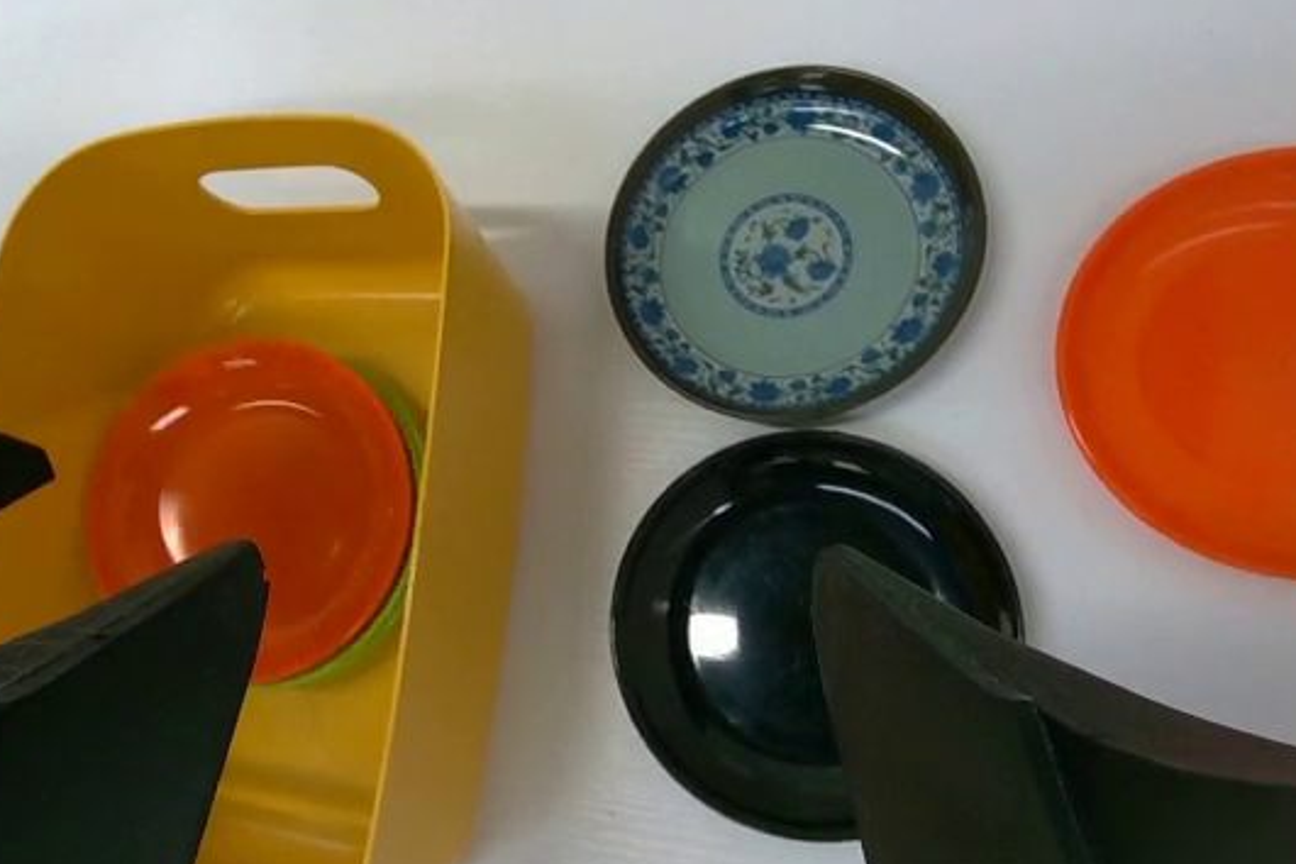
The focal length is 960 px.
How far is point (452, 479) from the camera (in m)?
0.33
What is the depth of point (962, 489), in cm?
36.3
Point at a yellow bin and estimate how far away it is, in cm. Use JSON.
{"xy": [128, 267], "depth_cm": 43.2}
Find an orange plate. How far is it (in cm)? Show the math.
Position in the image: (1192, 325)
Opposite edges: (1193, 172), (1193, 547)
Size in pixels = 547 - 172 = 375 px
Physical size ~ 13.6 cm
Distance from the camera = focal length * physical size / size in pixels = 960 * 13.6 / 375 = 34.8 cm
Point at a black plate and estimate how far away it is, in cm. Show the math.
Position in the image: (713, 638)
Opposite edges: (668, 770), (924, 465)
Size in pixels = sqrt((924 - 668)**2 + (770 - 465)**2) = 398 px
Physical size ~ 14.9 cm
Distance from the camera = focal length * physical size / size in pixels = 960 * 14.9 / 398 = 35.9 cm
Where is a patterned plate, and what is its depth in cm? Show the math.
Position in the image: (801, 228)
Opposite edges: (625, 328), (968, 157)
Size in pixels = sqrt((968 - 625)**2 + (328 - 157)**2) = 383 px
Physical size ~ 15.0 cm
Distance from the camera = focal length * physical size / size in pixels = 960 * 15.0 / 383 = 37.6 cm
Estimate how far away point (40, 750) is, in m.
0.09
